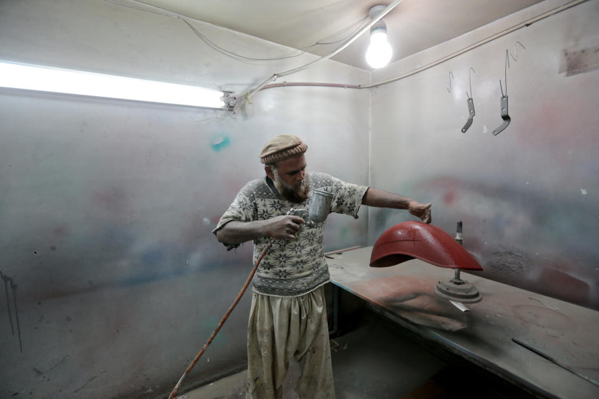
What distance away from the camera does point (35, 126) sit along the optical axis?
147 centimetres

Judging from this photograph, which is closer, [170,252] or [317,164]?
[170,252]

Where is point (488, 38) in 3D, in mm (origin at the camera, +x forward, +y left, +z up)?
(1837, -1326, 1129)

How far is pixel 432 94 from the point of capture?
2.28 metres

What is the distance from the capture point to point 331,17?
1.77 meters

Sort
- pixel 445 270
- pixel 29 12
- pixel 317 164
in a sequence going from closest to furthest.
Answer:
pixel 29 12 → pixel 445 270 → pixel 317 164

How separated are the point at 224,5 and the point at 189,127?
0.81 m

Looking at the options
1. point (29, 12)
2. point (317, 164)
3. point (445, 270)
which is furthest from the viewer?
point (317, 164)

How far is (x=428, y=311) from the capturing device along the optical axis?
146cm

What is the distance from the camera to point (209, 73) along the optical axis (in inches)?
75.7

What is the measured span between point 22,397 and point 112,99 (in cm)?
184

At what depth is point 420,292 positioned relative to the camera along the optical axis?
5.61 ft

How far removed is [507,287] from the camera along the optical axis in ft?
5.92

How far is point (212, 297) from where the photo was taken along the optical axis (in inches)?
80.7

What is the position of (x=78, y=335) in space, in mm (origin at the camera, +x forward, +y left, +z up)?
(1631, 1371, -847)

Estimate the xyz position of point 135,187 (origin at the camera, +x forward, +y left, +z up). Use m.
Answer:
(1.73, 1.09, 0.08)

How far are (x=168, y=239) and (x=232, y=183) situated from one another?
24.0 inches

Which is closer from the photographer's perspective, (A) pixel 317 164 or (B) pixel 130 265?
(B) pixel 130 265

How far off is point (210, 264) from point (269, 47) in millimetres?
1818

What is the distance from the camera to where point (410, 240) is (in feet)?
4.70

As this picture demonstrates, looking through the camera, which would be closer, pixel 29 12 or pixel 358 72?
pixel 29 12

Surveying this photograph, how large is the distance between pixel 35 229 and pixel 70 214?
175 mm

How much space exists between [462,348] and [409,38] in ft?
7.17
